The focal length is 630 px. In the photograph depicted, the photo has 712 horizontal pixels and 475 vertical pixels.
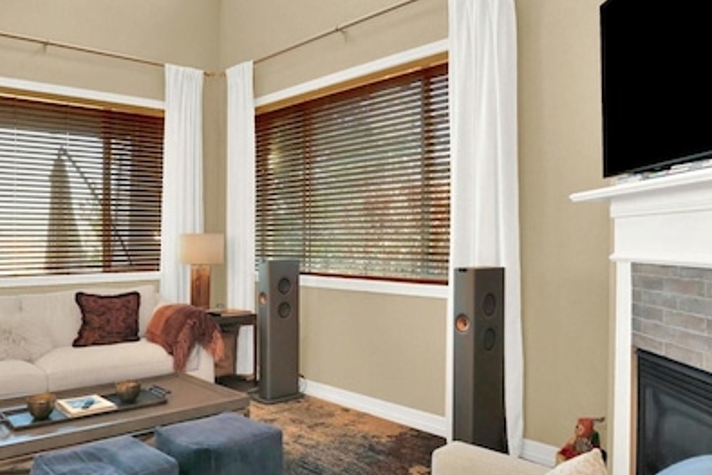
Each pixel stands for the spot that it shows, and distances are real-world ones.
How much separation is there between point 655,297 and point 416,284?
70.7 inches

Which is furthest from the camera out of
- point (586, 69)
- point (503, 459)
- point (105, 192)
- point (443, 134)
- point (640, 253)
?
point (105, 192)

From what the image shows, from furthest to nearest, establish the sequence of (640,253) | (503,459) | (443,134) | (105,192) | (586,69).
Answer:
(105,192)
(443,134)
(586,69)
(640,253)
(503,459)

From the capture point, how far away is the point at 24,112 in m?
4.70

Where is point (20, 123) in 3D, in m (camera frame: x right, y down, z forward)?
(-2.60, -0.88, 4.68)

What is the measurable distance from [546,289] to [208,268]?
2.77 metres

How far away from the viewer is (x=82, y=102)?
497 centimetres

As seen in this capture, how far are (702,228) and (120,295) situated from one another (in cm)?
370

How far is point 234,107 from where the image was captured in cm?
546

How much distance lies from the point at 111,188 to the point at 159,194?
448mm

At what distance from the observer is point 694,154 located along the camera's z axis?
2244 mm

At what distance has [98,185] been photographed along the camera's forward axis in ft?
16.8

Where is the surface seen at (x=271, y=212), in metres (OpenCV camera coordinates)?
(-0.73, -0.22, 5.42)

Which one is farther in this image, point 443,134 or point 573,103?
point 443,134

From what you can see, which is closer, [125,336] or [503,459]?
[503,459]

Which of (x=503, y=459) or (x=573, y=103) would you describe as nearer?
(x=503, y=459)

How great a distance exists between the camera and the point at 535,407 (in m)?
3.63

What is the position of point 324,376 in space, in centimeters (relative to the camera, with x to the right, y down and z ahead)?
(-25, 107, 486)

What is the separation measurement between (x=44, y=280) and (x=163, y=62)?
2128mm

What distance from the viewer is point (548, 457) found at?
358 centimetres

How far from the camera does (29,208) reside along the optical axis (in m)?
4.73

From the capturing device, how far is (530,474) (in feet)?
5.81

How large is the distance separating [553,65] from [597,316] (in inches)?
52.8
